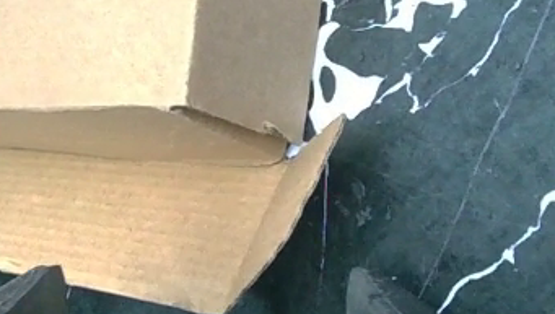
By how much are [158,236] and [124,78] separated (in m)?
0.05

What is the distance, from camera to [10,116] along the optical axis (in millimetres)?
187

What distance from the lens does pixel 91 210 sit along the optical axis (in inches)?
8.37

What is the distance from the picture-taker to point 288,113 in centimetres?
18.5

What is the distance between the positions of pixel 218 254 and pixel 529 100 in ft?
0.27

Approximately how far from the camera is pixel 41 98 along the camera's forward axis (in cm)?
17.3

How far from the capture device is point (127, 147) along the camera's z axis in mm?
200

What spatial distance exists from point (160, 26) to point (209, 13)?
1.1 centimetres

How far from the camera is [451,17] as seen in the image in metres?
0.18

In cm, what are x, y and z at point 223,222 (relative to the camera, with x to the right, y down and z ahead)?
(-1.5, 1.8, 18.8)

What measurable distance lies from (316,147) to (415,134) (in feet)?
0.08

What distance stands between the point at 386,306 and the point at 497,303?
5.8cm

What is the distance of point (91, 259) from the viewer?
0.662 ft

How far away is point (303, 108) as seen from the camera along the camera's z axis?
19.1 centimetres

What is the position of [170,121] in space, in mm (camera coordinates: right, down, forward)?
(-25, -8, 160)

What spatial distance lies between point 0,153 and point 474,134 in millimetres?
165

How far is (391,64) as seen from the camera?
185 mm

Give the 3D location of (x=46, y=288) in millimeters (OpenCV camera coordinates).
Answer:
(-44, 25, 131)
